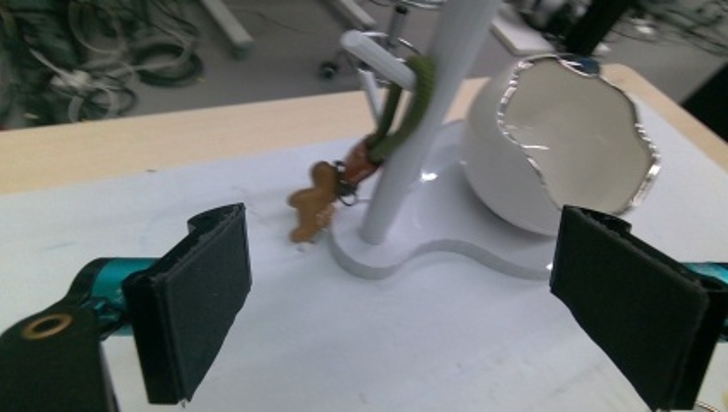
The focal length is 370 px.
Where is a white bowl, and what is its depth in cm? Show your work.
Position in the image: (560, 150)
Edges: (473, 186), (633, 106)
Apparent size = √((633 - 473)² + (186 - 106)²) = 179 px
Actual size ≈ 13.6 cm
Distance = focal length · actual size / apparent size = 370 · 13.6 / 179 = 28.1 cm
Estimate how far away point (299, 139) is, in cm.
34.0
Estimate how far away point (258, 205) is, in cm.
27.0
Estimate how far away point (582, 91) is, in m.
0.285
